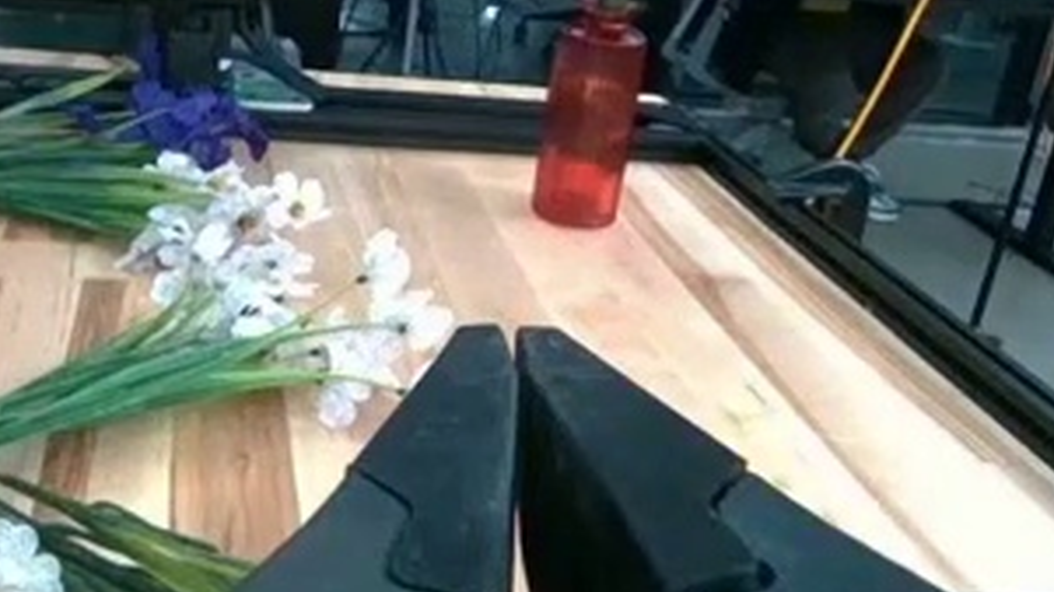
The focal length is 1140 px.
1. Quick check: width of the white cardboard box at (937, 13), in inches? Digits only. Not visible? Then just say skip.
skip
2. Locate the red vase and estimate the distance from the camera (inches). Not visible? Then just say skip.
(586, 117), 25.4 inches
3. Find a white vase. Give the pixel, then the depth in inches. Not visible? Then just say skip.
skip
